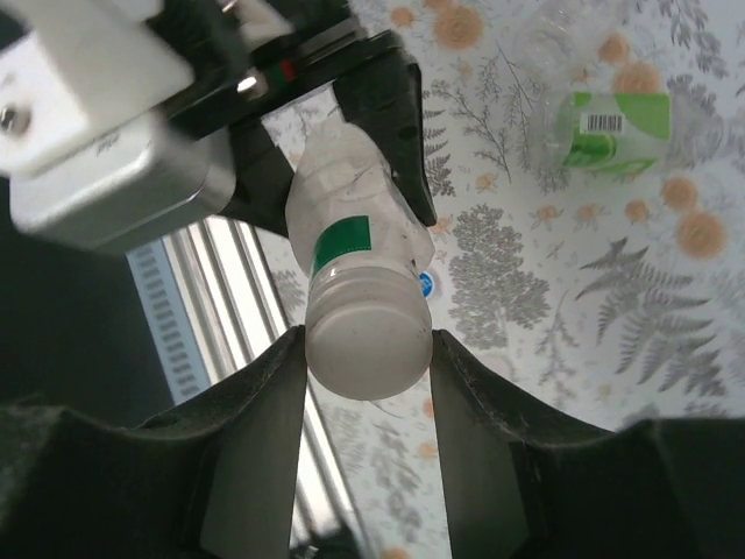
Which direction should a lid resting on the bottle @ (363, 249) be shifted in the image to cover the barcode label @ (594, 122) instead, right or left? right
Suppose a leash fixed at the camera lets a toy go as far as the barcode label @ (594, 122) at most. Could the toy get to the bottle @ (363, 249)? yes
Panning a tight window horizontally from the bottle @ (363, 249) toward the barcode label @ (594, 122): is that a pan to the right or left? right
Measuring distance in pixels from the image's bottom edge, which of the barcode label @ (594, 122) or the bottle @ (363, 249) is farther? the barcode label
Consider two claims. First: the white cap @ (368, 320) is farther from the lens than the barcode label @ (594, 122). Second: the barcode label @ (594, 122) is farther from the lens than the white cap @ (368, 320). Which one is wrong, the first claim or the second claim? the first claim
